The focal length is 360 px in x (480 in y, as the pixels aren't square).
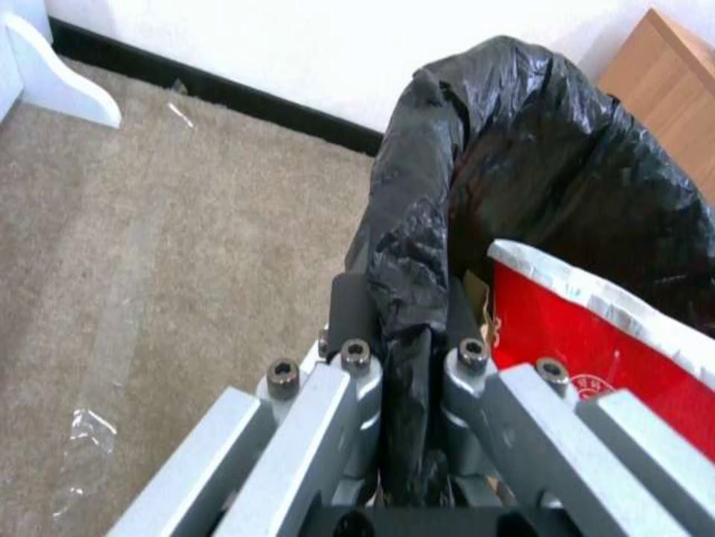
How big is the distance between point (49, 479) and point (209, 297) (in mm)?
242

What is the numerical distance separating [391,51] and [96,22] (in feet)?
1.734

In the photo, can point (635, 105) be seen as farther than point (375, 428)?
Yes

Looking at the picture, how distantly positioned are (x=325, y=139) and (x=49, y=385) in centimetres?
58.1

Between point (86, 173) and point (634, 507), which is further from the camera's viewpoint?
point (86, 173)

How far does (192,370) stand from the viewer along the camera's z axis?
0.507 m

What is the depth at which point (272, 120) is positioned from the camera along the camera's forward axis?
77.4 cm

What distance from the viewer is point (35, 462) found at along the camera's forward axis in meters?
0.405

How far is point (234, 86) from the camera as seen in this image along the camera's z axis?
0.728 metres

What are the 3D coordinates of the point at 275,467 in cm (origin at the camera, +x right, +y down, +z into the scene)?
(-1.5, 2.8, 6.8)

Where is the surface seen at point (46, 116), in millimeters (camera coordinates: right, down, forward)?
(-506, -187, 593)

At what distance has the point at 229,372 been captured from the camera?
0.524 metres

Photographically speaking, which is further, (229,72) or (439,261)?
(229,72)

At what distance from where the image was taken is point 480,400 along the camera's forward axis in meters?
0.091

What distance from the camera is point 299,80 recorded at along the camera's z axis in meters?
0.735

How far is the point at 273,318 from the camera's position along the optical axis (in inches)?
23.11

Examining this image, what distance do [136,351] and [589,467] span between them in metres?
0.548
